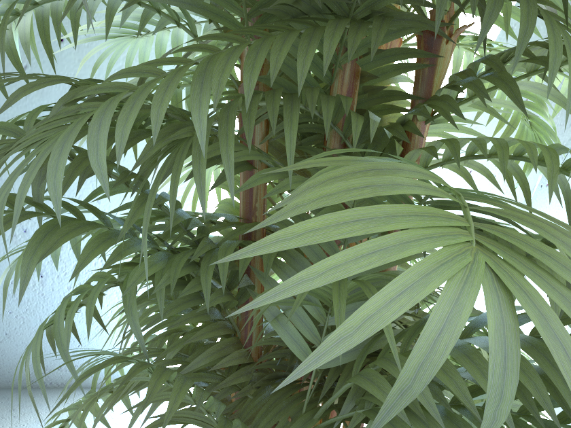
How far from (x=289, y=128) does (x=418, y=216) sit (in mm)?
259

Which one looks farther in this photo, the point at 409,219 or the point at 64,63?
the point at 64,63

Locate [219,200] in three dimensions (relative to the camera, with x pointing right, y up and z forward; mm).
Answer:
(-109, 23, 1010)

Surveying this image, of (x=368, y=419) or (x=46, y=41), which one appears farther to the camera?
(x=46, y=41)

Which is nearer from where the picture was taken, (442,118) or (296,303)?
(296,303)

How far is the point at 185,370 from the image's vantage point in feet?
1.92

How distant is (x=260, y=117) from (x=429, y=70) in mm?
171

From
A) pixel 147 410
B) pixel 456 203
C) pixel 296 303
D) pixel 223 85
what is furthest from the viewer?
pixel 147 410

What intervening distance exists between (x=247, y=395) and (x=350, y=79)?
0.33m

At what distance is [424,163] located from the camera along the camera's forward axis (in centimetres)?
58

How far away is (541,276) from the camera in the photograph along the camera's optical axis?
21cm

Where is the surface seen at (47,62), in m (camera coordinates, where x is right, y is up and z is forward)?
(-0.56, 0.36, 1.44)

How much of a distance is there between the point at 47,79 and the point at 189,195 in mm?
1347

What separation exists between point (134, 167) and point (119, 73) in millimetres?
72

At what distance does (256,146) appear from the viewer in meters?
0.62

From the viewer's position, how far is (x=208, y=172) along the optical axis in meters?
0.97

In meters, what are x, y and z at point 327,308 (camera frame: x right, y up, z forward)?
(0.04, -0.09, 0.58)

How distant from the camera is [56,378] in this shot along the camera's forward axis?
7.77ft

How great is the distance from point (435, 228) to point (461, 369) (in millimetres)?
296

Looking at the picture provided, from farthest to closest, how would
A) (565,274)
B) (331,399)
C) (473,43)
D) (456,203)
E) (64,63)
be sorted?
(64,63)
(473,43)
(331,399)
(456,203)
(565,274)

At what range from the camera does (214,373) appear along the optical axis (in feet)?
2.02

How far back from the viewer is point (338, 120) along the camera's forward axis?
0.57m

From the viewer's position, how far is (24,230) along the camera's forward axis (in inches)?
71.1
